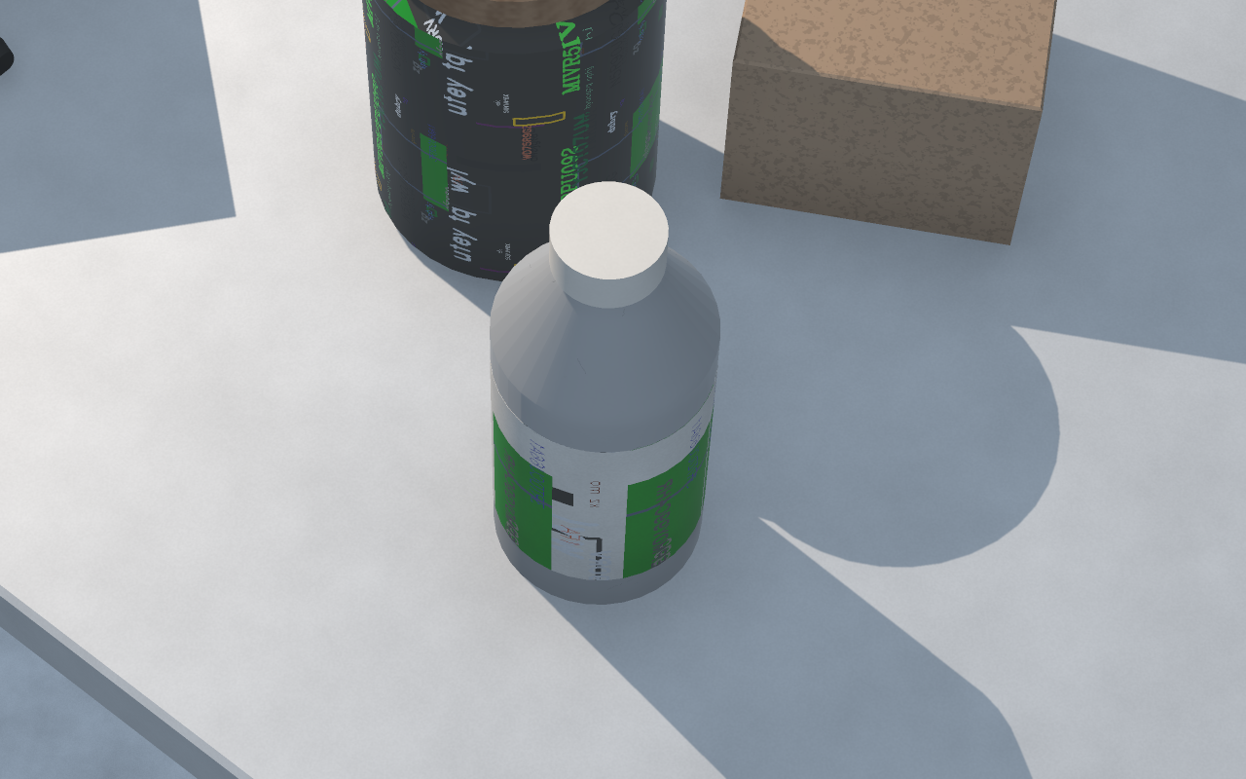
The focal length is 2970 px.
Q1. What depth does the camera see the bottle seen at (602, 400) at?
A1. 764 mm

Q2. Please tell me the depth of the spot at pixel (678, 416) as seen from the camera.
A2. 778 mm

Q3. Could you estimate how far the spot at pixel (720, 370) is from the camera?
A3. 895 mm

